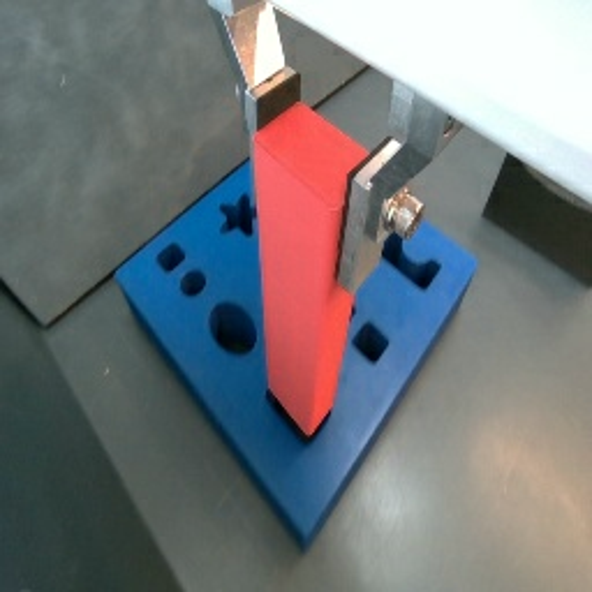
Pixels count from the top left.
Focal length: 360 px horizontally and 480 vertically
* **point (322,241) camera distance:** 12.7 cm.
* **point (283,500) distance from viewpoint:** 22.7 cm.
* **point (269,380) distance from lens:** 23.9 cm.
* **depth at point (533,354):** 33.2 cm.
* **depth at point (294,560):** 25.8 cm.
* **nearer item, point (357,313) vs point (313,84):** Point (357,313).
